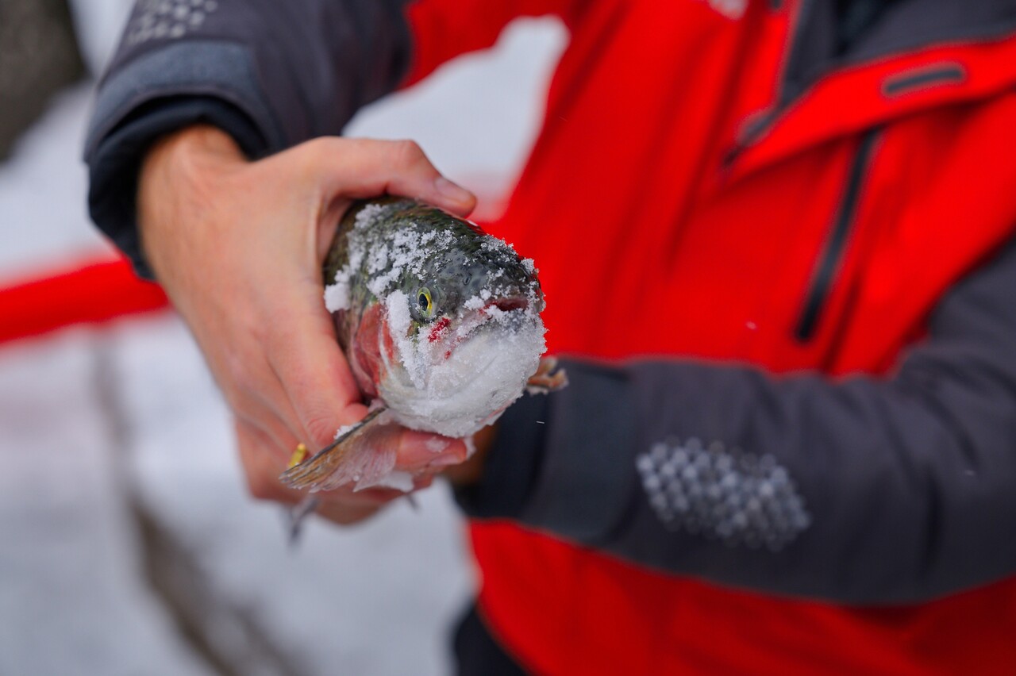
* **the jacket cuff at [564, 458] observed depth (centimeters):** 55
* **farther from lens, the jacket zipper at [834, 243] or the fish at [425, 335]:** jacket zipper
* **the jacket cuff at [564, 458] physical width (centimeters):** 9
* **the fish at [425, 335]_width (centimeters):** 9
